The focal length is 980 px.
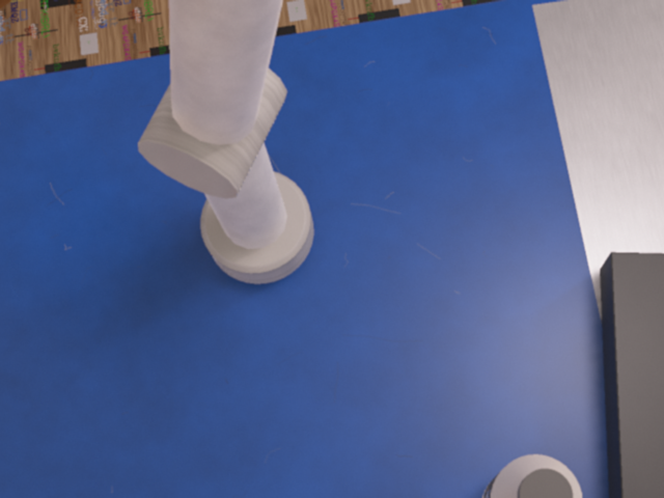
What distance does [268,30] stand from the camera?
0.41 meters

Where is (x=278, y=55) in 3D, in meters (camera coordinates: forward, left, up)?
(0.790, 0.043, 0.155)

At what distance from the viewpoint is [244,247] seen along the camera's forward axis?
2.308 ft

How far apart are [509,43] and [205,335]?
332 millimetres

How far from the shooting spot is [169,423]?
704 millimetres

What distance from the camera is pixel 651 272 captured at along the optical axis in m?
0.67

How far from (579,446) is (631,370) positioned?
0.226 ft

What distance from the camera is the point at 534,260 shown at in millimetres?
722

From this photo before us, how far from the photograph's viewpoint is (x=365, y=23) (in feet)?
2.60

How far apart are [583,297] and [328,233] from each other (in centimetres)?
19.4

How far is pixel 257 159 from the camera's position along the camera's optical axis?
0.58m

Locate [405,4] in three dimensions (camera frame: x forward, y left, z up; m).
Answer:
(1.505, -0.112, 0.375)

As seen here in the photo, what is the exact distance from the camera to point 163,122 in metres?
0.53

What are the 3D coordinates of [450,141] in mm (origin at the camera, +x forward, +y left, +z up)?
(757, -92, 83)

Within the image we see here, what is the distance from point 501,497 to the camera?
1.895ft

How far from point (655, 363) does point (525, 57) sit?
0.880 ft

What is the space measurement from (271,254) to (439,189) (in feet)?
0.46

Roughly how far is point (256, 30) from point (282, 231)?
1.044 ft
